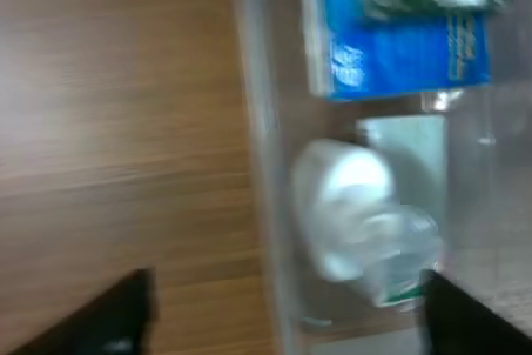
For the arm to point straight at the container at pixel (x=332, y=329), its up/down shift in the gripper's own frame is 16 centimetres down.
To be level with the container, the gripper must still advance 12 centimetres.
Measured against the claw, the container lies right.
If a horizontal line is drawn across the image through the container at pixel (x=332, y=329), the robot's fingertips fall above it.
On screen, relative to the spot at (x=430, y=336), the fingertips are higher.
